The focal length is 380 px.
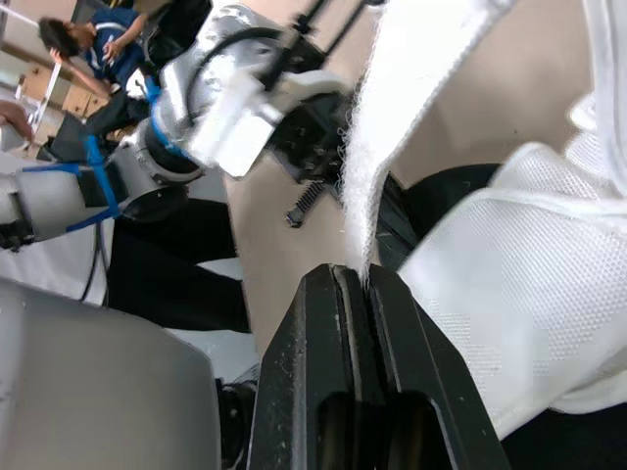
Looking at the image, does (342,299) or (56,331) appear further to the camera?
(56,331)

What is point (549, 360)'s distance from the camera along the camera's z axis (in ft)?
0.433

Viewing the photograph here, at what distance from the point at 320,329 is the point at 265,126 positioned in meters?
0.124

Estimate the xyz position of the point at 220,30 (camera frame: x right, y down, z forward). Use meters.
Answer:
(-0.056, -0.125, 0.229)

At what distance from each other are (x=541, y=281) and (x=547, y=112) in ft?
0.324

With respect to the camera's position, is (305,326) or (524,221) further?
(524,221)

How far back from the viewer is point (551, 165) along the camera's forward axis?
0.520 ft

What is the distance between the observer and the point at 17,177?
299mm

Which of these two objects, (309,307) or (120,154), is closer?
(309,307)

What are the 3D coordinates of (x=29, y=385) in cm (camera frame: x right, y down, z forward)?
(-17.8, 9.4, 23.6)

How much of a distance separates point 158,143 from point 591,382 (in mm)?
317

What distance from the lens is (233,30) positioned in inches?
8.89

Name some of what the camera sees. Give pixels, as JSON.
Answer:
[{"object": "white strap", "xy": [392, 118]}]

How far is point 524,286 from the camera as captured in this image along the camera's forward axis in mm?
147

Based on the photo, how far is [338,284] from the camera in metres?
0.077

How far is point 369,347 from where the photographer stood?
0.213 feet

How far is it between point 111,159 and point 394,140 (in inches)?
13.04

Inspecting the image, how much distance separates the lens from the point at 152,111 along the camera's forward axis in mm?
298
